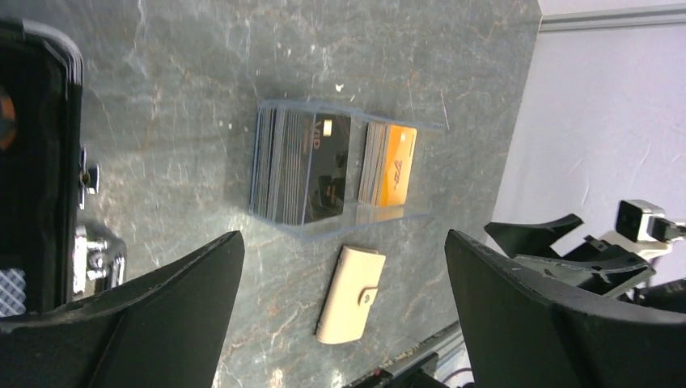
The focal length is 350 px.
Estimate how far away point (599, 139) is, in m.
0.72
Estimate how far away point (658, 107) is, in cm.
66.5
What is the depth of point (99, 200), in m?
0.20
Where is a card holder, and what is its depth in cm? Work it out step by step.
Location: (353, 290)
Edge pixels: (337, 343), (366, 248)
Size in pixels = sqrt((366 - 337)**2 + (343 - 248)**2) = 99 px
Actual size ~ 10.9 cm
Depth = focal length * actual size / size in pixels = 350 * 10.9 / 99 = 38.5 cm
